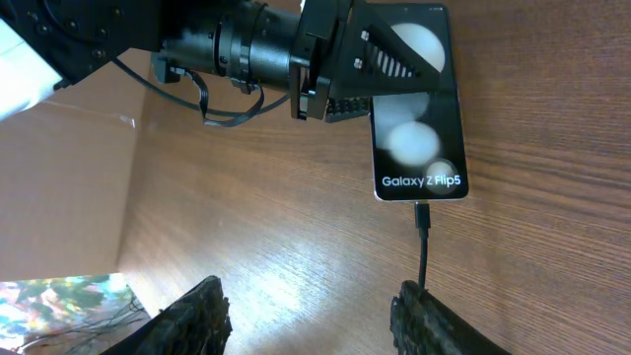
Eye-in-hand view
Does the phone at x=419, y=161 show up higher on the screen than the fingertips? Yes.
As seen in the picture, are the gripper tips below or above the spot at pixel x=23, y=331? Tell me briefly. In the picture, the gripper tips are above the spot at pixel x=23, y=331.
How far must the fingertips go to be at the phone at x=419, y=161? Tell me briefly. The gap is 6.2 in.
